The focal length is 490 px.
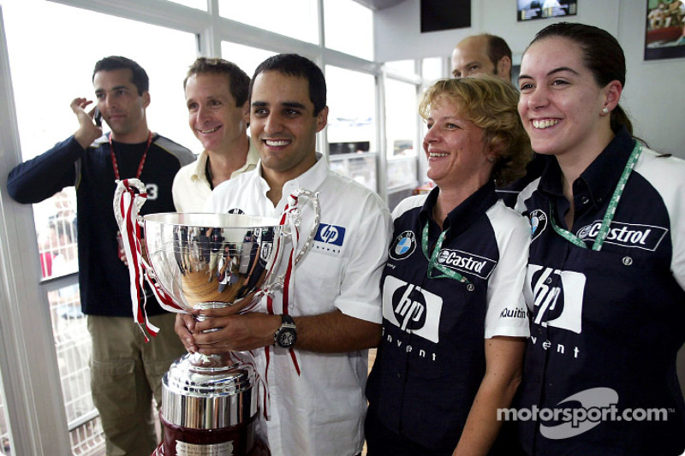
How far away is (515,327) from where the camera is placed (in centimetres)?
115

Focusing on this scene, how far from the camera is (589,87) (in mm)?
1146

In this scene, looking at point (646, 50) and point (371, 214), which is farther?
point (646, 50)

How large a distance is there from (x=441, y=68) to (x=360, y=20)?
339 cm

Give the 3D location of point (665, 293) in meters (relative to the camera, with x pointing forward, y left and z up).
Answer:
(1.04, -0.68, -0.14)

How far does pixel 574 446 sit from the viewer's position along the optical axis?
3.68ft

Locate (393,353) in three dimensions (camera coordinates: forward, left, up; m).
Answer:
(1.31, -0.13, -0.33)

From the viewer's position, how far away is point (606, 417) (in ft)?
3.56

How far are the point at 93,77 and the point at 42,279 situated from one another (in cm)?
95

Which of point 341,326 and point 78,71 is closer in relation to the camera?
point 341,326

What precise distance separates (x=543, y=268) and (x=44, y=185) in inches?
74.7

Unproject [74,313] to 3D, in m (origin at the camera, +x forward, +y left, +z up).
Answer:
(2.55, 1.38, -0.44)

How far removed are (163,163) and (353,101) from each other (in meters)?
3.62

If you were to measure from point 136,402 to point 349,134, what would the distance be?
151 inches

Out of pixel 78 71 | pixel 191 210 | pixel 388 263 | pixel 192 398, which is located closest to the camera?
pixel 192 398

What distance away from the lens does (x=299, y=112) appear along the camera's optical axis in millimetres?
1369

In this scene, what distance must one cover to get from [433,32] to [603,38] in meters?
4.03

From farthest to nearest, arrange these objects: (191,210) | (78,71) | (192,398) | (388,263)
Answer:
1. (78,71)
2. (191,210)
3. (388,263)
4. (192,398)

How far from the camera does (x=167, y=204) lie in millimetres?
2125

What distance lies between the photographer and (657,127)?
3859 mm

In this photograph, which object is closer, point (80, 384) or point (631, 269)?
point (631, 269)

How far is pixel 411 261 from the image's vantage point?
4.29 ft

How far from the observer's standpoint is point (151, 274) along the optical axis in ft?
3.60
